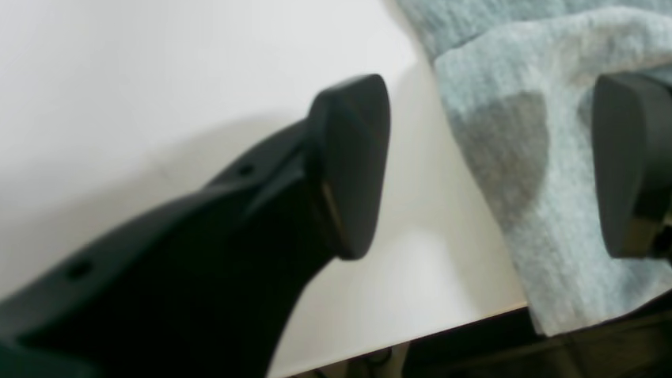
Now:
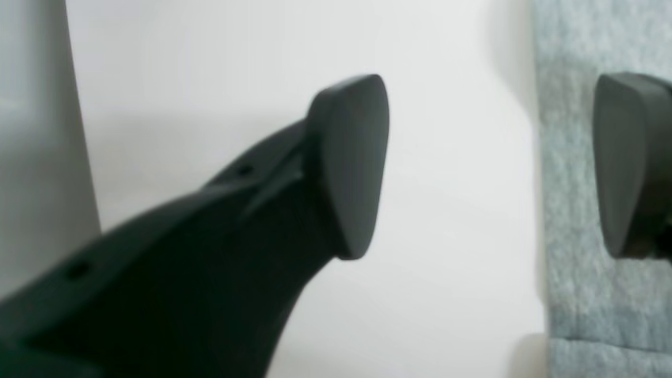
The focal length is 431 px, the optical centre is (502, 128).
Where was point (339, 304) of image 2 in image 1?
[87, 68]
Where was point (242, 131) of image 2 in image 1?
out of view
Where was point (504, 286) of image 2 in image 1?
out of view
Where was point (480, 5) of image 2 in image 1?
out of view
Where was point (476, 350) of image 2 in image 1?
[278, 66]
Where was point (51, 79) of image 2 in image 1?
out of view
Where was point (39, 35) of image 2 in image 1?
out of view
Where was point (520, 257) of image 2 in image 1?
out of view
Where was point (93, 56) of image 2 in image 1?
out of view
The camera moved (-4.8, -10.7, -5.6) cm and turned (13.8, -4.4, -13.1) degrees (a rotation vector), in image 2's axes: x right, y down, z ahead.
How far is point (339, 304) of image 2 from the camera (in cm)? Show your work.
Match in image 1: (87, 68)
Lens distortion: too large to triangulate
Estimated depth ≈ 22.4 cm
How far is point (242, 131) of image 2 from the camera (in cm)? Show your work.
Match in image 1: out of view, so can't triangulate
Estimated depth ≈ 23.9 cm
